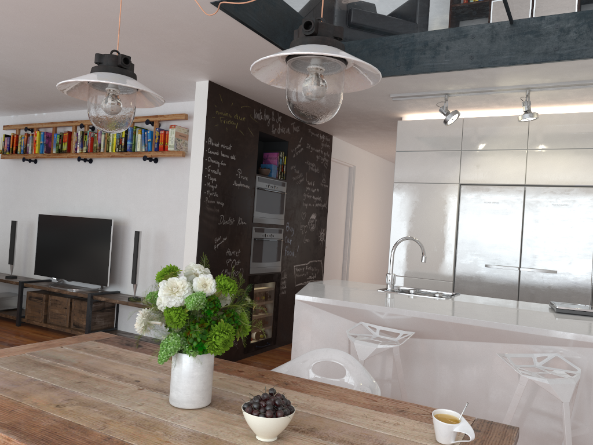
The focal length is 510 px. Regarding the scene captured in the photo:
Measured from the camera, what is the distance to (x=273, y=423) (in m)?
1.33

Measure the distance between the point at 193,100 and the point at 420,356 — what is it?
11.0 feet

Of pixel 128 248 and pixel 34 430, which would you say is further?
pixel 128 248

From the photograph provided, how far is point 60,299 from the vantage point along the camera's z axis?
18.1ft

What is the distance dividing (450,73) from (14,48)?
324 centimetres

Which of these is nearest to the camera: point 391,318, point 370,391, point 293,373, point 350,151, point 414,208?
point 370,391

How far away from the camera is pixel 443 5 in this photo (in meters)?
3.32

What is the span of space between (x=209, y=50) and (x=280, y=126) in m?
1.85

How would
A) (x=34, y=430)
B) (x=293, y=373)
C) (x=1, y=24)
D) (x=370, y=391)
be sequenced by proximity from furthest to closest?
(x=1, y=24)
(x=293, y=373)
(x=370, y=391)
(x=34, y=430)

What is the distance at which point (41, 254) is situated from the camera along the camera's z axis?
19.3ft

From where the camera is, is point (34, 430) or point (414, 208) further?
point (414, 208)

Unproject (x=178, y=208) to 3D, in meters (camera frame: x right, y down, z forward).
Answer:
(-1.19, -0.14, 5.16)

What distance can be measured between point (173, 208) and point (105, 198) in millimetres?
1014

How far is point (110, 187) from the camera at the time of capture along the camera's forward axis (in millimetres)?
5657

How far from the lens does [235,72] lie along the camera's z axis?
13.4ft

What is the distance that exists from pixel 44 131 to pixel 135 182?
5.63 feet

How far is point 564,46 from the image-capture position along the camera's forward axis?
330cm

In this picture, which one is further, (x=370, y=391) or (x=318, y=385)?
(x=370, y=391)

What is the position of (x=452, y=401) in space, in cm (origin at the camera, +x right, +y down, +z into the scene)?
(90, 103, 295)

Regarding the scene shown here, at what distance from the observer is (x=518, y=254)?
452 centimetres

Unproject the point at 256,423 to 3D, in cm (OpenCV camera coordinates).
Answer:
(-10, 52, 134)

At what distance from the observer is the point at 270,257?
5.33 m

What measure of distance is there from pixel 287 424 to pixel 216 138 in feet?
11.2
